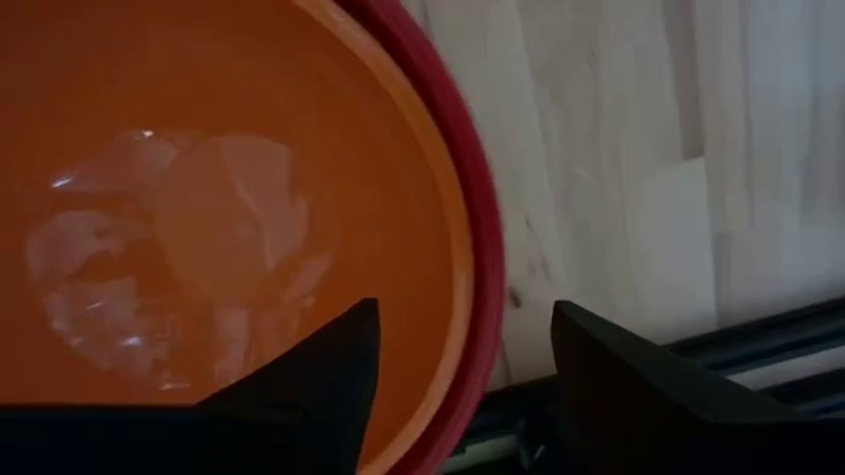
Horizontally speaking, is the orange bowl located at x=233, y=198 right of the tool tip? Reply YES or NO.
NO
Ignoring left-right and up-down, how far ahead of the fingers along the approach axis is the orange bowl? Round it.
0.11 meters
